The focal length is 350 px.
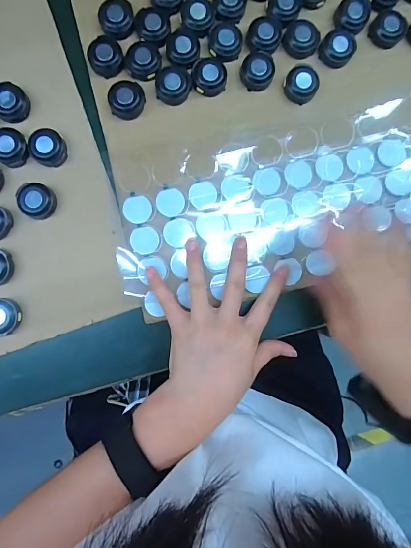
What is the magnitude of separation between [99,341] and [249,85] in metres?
0.262

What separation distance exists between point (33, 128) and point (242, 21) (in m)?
0.209

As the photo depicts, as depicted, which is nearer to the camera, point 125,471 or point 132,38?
point 125,471

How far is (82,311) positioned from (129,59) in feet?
0.723

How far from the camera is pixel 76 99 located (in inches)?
12.21

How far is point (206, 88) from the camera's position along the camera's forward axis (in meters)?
0.308

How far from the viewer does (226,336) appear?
274mm

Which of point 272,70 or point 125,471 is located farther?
point 272,70

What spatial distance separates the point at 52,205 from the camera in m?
0.299

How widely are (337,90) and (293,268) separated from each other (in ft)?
0.550

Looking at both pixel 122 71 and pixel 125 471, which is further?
pixel 122 71

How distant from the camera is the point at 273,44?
31.0 cm

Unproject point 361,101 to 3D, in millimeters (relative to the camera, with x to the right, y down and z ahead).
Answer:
(142, -158, 320)

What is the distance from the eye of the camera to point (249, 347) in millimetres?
279

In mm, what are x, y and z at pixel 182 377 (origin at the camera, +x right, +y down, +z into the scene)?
(-18, 79, 269)

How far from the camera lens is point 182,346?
0.277 m

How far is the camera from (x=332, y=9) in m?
0.315

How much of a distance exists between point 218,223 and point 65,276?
14.2 centimetres

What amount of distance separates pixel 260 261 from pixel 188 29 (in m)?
0.213

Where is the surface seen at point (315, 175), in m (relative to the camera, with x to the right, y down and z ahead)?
(0.099, -0.088, 0.314)

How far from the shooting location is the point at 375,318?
0.844 ft
